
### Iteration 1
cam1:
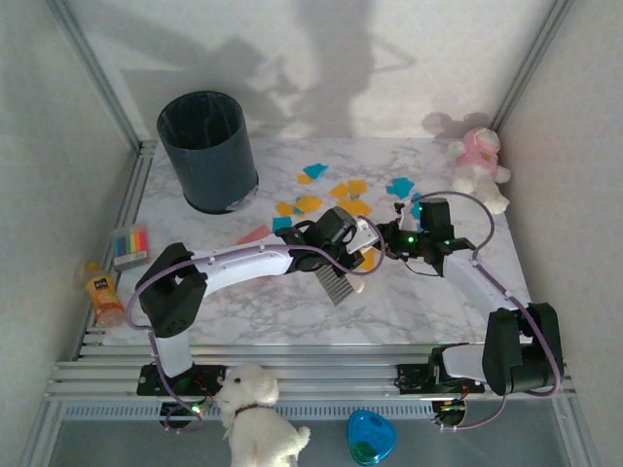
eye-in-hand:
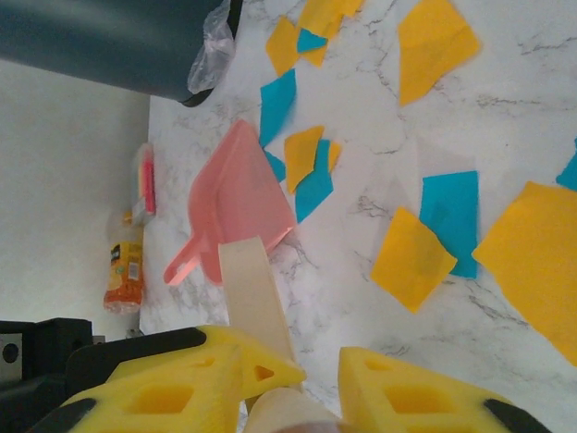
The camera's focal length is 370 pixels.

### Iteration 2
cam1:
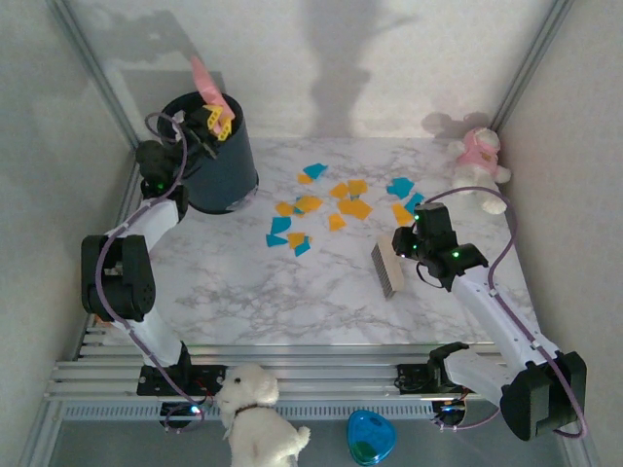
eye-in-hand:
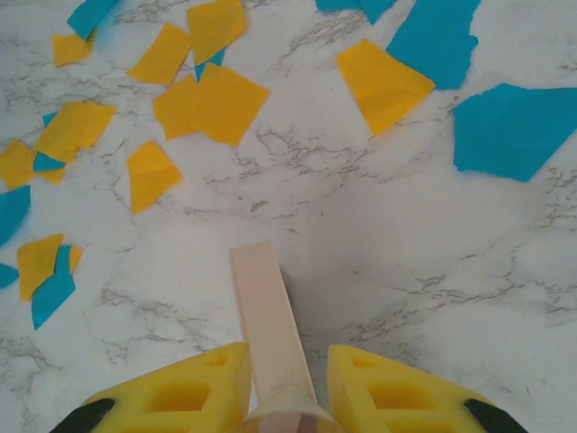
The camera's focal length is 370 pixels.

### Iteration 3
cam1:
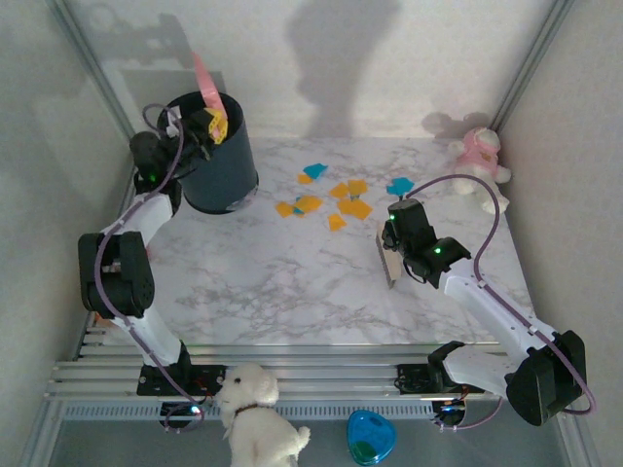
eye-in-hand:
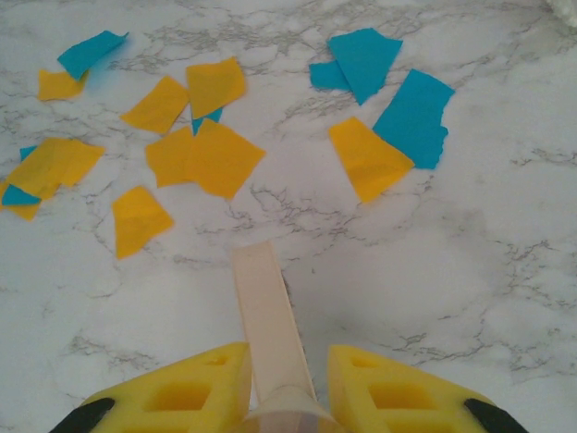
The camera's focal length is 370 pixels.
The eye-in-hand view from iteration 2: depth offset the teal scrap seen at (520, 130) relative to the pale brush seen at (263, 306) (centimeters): 8
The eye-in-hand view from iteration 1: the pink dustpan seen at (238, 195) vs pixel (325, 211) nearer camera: pixel (325, 211)
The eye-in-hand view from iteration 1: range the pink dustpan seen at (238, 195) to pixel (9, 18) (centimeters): 26
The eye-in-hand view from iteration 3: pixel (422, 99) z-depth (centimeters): 32
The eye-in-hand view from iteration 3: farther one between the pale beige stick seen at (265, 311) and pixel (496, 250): pixel (496, 250)
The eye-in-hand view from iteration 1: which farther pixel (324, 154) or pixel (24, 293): pixel (24, 293)
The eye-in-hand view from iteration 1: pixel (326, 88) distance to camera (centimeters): 29
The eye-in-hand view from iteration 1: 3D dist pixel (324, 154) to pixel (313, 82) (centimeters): 6
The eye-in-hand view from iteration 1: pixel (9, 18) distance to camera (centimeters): 33
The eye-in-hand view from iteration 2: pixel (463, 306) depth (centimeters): 22
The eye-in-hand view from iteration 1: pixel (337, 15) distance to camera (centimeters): 28
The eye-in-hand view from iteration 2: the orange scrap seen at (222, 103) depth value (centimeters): 30
